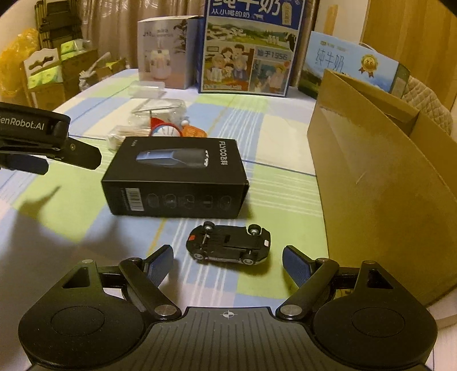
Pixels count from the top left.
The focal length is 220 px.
Could you tell me how far apart the cardboard box at x=386, y=164 and the black box at x=170, y=177 really are? -> 15.9cm.
will need to grip the toy car at x=230, y=244, how wide is it -> 2.7cm.
how long is the toy car at x=230, y=244 actually, not in the image -> 6.2cm.
Between the cardboard box at x=386, y=164 and the toy car at x=230, y=244, which is nearer the lens? -> The cardboard box.
